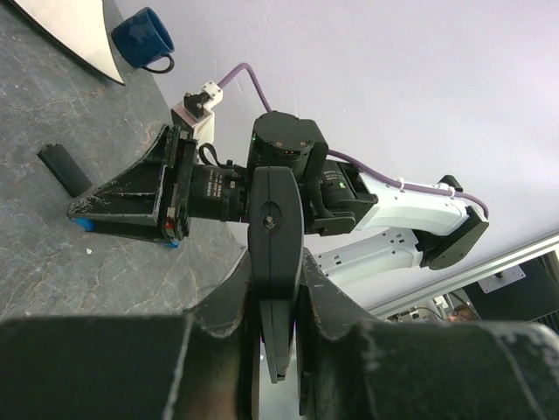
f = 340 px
Query: Estimate the depth separation of the surface at [535, 39] relative to the surface at [19, 289]. (in cm) Tell me briefly.
Result: by 47.7 cm
Query: Estimate the depth separation of the surface at [513, 185] relative to the surface at [102, 304]. (in cm) Tell me briefly.
Result: by 46.4 cm
Query: Estimate the depth separation of the surface at [411, 311] relative to the surface at [132, 191]. (in cm) Tell me briefly.
Result: by 72.4 cm
Query: Can you tell how far the surface at [313, 129] is from the camera? (in cm) Tell me briefly.
Result: Looks like 31.2 cm.
Query: Measure how far the surface at [132, 191] and the surface at [102, 304] are from each other. (in cm) Tell me briefly.
Result: roughly 12.5 cm
